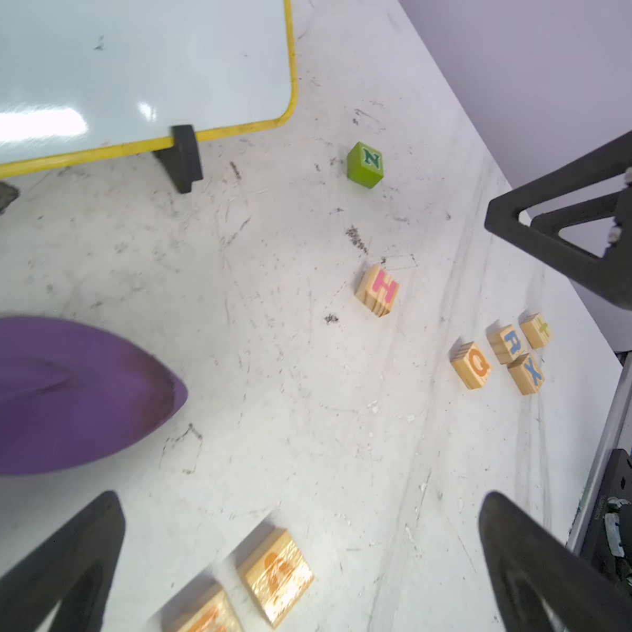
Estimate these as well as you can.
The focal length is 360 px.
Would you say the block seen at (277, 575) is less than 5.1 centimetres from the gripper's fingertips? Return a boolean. false
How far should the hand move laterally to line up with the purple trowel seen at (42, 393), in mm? About 112 millimetres to the left.
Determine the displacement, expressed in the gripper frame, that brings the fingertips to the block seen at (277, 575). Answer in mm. Move 15 millimetres to the left, 113 millimetres down and 46 millimetres forward.
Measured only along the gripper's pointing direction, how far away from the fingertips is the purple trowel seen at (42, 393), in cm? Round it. 6 centimetres ahead.
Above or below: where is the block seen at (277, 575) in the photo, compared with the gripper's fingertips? In the photo, the block seen at (277, 575) is below the gripper's fingertips.
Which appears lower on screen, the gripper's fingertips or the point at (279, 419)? The gripper's fingertips are lower in the picture.
